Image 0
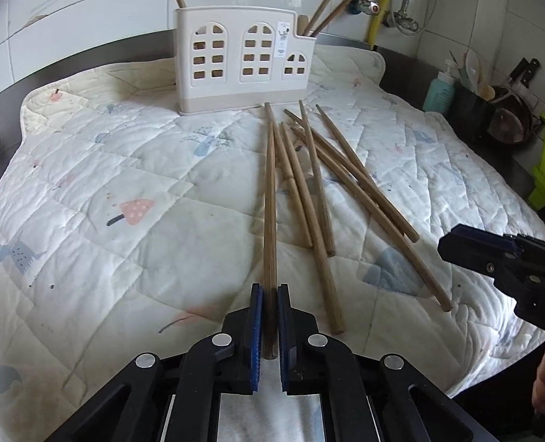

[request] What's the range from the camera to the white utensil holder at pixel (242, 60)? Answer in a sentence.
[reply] The distance between the lens and the white utensil holder at pixel (242, 60) is 258 millimetres.
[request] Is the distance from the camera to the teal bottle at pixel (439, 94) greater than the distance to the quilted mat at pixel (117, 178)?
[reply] yes
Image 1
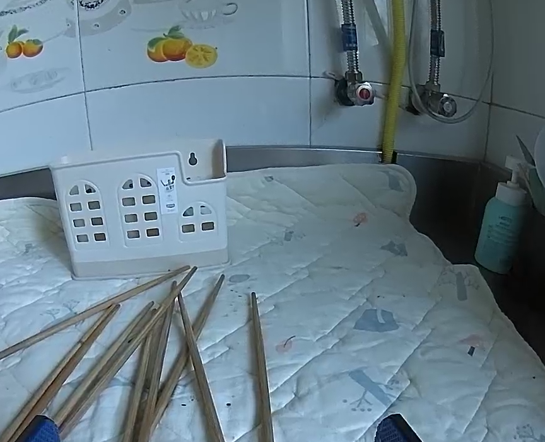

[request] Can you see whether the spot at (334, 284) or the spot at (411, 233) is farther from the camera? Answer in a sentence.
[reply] Comparing the spot at (411, 233) and the spot at (334, 284), the more distant object is the spot at (411, 233).
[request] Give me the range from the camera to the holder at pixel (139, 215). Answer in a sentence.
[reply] Measured from the camera, the holder at pixel (139, 215) is 406 millimetres away.
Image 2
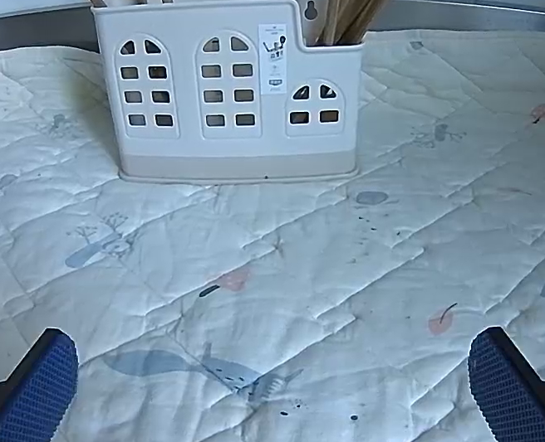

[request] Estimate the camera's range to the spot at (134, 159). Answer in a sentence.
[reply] The camera sees the spot at (134, 159) at a depth of 394 millimetres.
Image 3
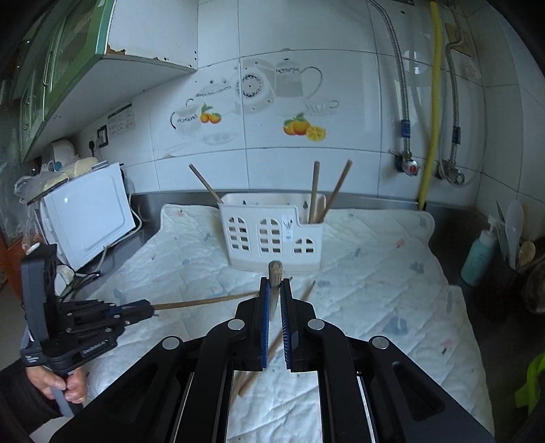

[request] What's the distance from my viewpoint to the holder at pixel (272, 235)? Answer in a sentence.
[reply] From where the picture was taken, the holder at pixel (272, 235) is about 376 millimetres away.
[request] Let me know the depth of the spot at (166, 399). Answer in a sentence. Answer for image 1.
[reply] From where the picture was taken, the spot at (166, 399) is about 249 millimetres away.
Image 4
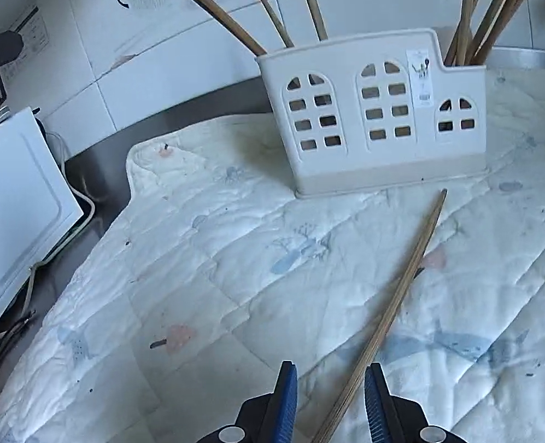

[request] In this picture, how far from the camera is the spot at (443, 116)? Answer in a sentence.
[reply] In this image, the depth of the spot at (443, 116) is roughly 254 millimetres.
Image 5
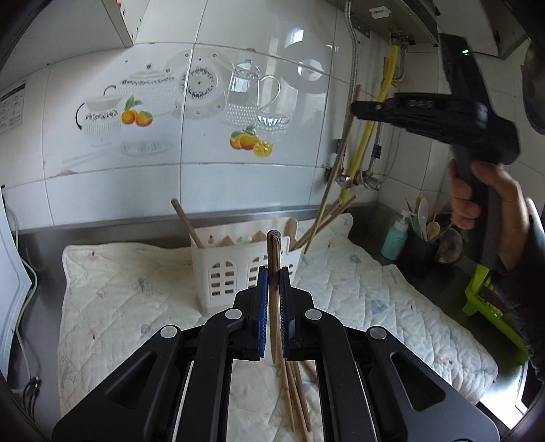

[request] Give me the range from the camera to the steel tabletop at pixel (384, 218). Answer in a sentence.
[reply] The distance from the camera to the steel tabletop at pixel (384, 218) is 676 millimetres.
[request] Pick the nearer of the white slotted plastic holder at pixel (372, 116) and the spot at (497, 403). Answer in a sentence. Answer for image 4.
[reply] Depth-wise, of the white slotted plastic holder at pixel (372, 116) and the spot at (497, 403), the nearer is the spot at (497, 403).
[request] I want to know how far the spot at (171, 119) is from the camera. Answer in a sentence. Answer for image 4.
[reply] From the lens, the spot at (171, 119) is about 495 millimetres away.
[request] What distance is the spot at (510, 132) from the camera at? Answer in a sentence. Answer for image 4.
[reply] Relative to the camera, the spot at (510, 132) sits at a depth of 336 millimetres.
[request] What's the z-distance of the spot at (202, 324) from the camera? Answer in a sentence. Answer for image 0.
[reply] From the look of it, the spot at (202, 324) is 114 millimetres from the camera.
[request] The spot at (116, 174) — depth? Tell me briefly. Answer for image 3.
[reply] The depth of the spot at (116, 174) is 519 millimetres.
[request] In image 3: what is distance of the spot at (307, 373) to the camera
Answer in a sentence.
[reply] Looking through the camera, the spot at (307, 373) is about 220 millimetres away.
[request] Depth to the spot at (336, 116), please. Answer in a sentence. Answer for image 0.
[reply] Looking through the camera, the spot at (336, 116) is about 318 millimetres away.
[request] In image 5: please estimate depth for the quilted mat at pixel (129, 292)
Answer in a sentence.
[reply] Seen from the camera, the quilted mat at pixel (129, 292) lies at a depth of 319 millimetres.
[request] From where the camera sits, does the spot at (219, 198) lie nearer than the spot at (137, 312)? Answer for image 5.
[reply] no
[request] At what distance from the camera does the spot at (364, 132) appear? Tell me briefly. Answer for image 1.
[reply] The depth at the spot at (364, 132) is 595 millimetres.
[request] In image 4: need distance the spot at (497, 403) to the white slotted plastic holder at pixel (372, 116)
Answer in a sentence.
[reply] The Euclidean distance from the spot at (497, 403) to the white slotted plastic holder at pixel (372, 116) measures 233 millimetres.
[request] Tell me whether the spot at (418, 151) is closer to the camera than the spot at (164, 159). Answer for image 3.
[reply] yes
